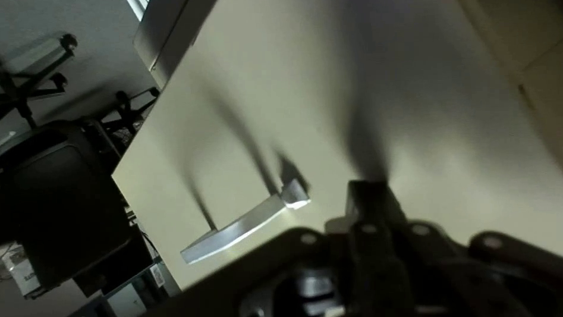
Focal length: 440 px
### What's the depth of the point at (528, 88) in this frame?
12.4 centimetres

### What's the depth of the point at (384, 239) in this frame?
12.4 centimetres

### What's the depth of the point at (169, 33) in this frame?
40.7 centimetres

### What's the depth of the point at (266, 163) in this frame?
22.1 centimetres

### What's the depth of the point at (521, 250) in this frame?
11.6 centimetres

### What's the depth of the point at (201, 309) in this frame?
9.3 centimetres

